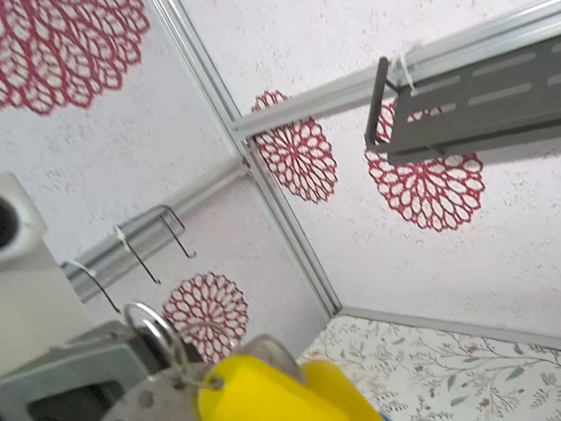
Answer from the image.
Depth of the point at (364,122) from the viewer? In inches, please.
approx. 27.2 inches
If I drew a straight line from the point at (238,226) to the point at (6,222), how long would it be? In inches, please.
approx. 28.7 inches
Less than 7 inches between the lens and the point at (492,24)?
nope
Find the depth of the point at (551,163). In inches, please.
approx. 19.4 inches
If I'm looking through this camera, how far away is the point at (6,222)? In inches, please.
approx. 8.0 inches
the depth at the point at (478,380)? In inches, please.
approx. 23.3 inches
